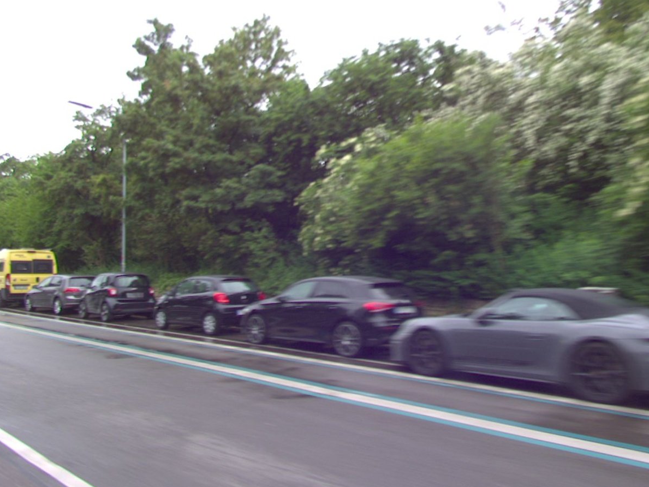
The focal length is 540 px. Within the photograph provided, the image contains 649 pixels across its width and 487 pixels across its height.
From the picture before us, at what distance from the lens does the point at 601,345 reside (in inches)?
240

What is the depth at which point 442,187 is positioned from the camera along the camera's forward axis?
39.4ft

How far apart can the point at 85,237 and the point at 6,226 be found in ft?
27.0

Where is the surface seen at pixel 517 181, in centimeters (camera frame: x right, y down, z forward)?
(457, -143, 1266)

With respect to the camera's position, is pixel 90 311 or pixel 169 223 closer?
pixel 90 311

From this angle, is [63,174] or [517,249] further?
[63,174]

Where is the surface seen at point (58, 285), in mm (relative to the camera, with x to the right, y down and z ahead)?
(-9760, 1520, 20655)

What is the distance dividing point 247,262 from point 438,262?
9.55 meters

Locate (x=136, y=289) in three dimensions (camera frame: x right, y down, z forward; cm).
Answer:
(-599, 143, 1782)

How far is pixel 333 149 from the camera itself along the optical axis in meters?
16.8

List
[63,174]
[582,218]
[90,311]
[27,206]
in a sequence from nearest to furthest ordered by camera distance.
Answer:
[582,218], [90,311], [63,174], [27,206]

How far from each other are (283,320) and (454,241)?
16.8 feet

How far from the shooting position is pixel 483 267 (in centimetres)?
1234

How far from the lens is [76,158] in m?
28.9

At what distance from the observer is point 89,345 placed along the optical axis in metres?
11.2

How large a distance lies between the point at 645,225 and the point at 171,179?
16.0 m

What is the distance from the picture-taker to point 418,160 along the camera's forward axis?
1214cm

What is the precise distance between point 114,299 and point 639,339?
50.3 feet

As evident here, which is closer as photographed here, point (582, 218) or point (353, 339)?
point (353, 339)

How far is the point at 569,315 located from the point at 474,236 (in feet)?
22.3

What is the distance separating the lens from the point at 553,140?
14.4 meters

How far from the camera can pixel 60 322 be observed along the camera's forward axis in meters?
16.6

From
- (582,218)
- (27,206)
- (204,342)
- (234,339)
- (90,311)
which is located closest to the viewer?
(204,342)
